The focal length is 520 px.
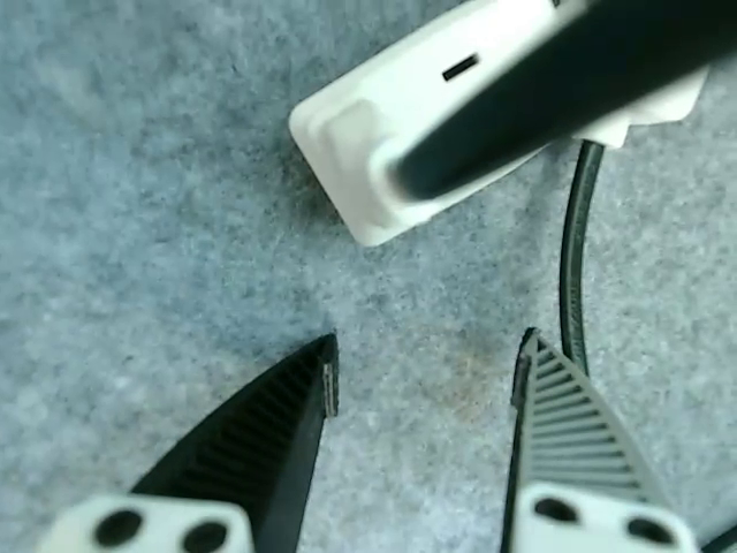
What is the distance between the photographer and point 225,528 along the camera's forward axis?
7.2cm

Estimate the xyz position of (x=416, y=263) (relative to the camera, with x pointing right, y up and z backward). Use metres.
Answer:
(0.011, 0.003, -0.121)

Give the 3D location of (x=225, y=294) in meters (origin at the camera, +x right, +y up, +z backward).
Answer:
(-0.031, -0.004, -0.112)

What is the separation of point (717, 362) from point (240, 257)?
13.4cm

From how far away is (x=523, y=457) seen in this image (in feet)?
0.283

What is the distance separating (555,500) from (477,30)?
0.076m

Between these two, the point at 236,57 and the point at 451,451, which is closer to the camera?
the point at 236,57

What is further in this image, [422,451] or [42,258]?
[422,451]

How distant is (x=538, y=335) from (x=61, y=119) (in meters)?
0.108

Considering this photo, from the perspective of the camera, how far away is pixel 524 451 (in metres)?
0.088

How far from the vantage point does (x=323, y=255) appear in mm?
115

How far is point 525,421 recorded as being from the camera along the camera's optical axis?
95 millimetres

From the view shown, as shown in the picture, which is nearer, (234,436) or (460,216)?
(234,436)

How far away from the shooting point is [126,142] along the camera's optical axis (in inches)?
4.02

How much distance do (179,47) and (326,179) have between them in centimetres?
4.0

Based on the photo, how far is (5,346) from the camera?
10.5 centimetres

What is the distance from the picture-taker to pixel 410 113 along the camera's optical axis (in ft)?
0.292

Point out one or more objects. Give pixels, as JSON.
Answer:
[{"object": "blurred black cable", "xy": [576, 58]}, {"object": "white outlet block", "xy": [381, 149]}]
